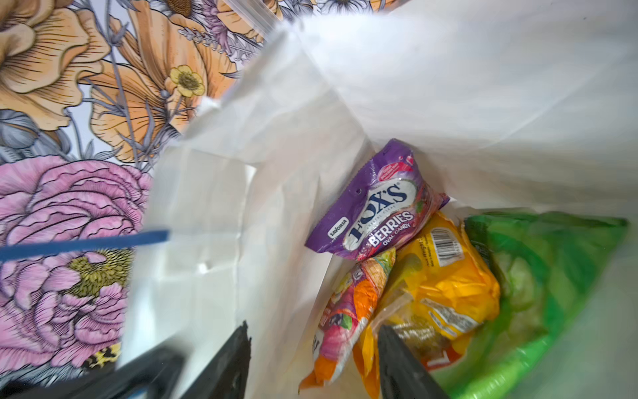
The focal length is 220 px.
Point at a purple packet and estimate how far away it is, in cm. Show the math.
Position in the image: (386, 204)
Edges: (335, 254), (418, 170)
Size in the image = sqrt((418 - 335)^2 + (254 - 170)^2) = 118 px
Actual size ≈ 10.5 cm
Distance from the camera = focal length * actual size / size in the image = 220 * 10.5 / 118 = 19.6 cm
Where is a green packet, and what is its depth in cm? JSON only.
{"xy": [546, 254], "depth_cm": 15.1}
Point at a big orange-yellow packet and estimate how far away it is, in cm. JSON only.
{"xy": [439, 298], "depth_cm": 18.8}
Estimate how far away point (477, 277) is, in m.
0.183
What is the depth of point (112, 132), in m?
0.398
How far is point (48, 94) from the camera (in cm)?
34.5
